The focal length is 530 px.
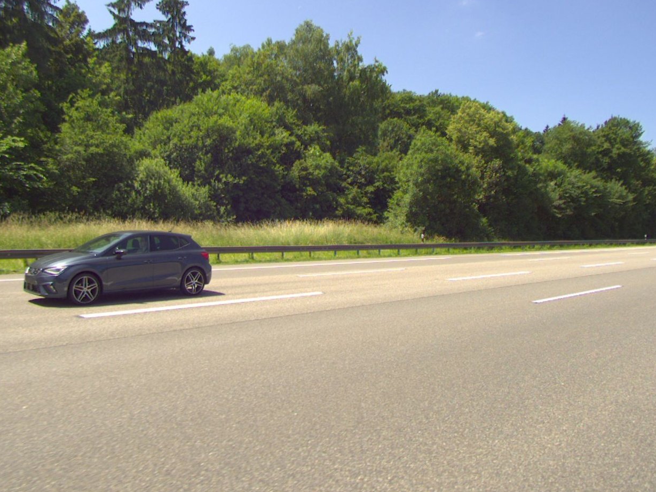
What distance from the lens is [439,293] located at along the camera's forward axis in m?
13.1

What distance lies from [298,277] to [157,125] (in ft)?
98.3

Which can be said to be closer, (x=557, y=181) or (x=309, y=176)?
(x=309, y=176)

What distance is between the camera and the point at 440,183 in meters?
46.5

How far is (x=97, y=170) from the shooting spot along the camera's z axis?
3654cm

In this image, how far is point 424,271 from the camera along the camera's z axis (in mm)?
20044

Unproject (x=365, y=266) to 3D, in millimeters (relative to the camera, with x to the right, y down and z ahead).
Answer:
(1497, 804, 22552)

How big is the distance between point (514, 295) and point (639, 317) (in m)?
3.22

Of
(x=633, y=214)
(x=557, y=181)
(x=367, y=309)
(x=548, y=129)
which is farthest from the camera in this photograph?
(x=633, y=214)

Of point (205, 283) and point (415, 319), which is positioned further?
point (205, 283)

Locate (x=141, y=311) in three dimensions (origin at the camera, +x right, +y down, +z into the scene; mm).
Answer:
(-3341, 1133, 9153)

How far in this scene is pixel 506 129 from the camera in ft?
177

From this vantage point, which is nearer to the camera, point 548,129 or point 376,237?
point 376,237

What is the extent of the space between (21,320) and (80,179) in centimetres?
2894

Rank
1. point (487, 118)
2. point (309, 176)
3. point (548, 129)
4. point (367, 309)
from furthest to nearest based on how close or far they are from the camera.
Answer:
1. point (548, 129)
2. point (487, 118)
3. point (309, 176)
4. point (367, 309)

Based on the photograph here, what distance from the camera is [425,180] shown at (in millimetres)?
47637

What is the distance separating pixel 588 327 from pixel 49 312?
888 cm

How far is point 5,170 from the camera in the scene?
29300 millimetres

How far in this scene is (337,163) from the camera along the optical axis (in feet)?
171

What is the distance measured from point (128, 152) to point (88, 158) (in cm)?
334

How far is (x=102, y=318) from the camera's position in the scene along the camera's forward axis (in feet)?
27.2

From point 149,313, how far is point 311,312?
287cm

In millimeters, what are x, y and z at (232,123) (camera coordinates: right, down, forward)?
(-7331, -9006, 39731)
